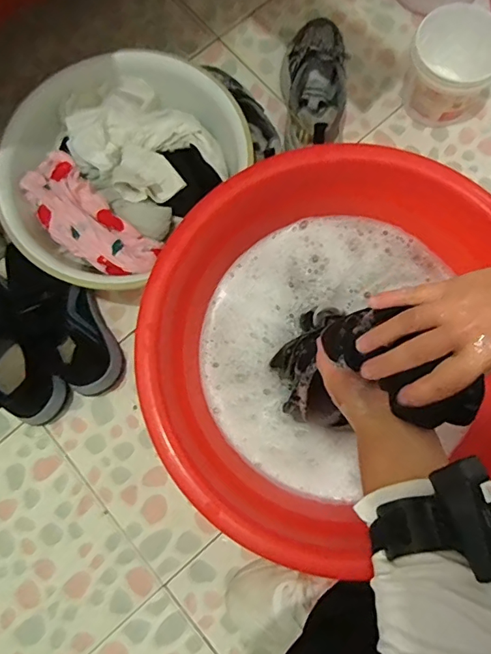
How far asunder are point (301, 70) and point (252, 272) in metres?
0.299

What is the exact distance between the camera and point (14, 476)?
2.261 ft

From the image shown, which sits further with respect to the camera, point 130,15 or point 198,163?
point 130,15

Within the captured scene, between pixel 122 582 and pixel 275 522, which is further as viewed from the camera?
pixel 122 582

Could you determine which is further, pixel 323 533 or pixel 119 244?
pixel 119 244

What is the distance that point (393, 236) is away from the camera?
2.078ft

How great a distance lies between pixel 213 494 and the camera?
523 mm

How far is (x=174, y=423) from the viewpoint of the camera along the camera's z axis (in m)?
0.539

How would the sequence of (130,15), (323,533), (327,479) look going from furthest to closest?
(130,15) > (327,479) > (323,533)

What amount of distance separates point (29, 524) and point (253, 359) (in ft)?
1.253

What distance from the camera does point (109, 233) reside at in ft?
2.012

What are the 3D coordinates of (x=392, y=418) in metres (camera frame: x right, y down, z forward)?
(0.118, 0.073, 0.383)

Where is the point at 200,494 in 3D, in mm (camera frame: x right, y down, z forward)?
(-47, 178, 519)

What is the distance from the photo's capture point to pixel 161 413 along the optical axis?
0.537 metres

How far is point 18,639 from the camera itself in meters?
0.651

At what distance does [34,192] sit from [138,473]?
40.1cm

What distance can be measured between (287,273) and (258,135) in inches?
9.13

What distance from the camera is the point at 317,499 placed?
594 mm

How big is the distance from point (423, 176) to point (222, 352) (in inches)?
12.95

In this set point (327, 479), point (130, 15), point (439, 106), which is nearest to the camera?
point (327, 479)

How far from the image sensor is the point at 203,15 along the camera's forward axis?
2.560ft

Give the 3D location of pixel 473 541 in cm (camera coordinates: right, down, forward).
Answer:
(14.0, 13.1, 29.1)

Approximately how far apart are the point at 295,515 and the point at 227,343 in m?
0.224
